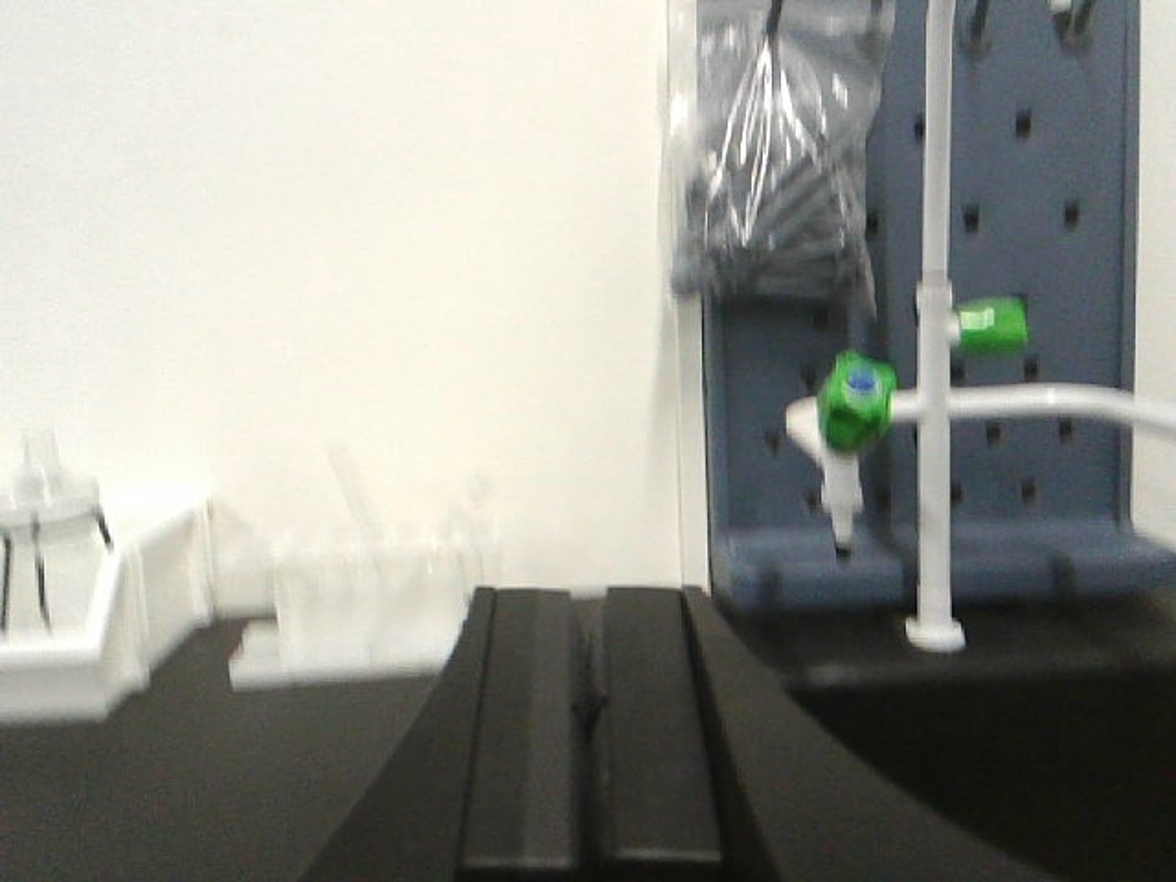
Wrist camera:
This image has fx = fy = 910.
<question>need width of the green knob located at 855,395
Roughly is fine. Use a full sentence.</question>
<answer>The true width of the green knob located at 855,395 is 0.04m.</answer>
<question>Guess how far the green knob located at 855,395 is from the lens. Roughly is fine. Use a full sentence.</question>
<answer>The estimated depth of the green knob located at 855,395 from the camera is 0.51m.</answer>
